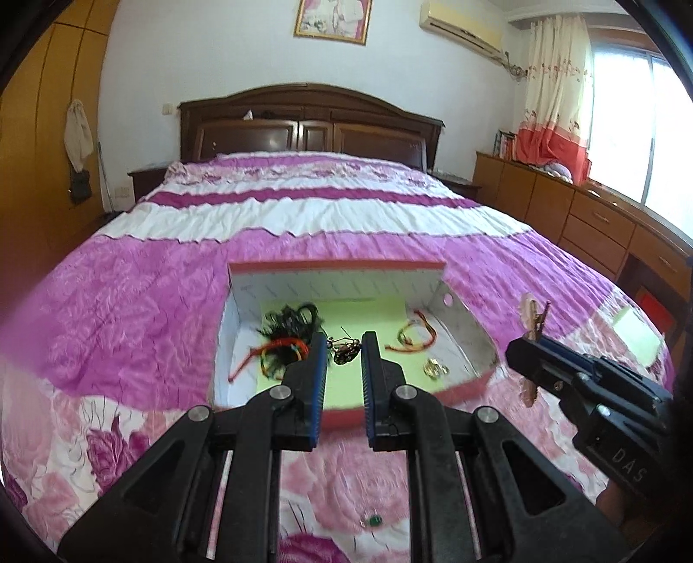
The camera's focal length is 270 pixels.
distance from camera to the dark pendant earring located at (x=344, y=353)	124 mm.
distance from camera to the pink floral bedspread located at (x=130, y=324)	253 mm.
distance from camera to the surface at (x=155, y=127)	1412 mm.
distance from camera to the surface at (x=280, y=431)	65 mm.
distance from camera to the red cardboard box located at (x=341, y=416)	189 mm.
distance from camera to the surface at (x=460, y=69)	1608 mm.
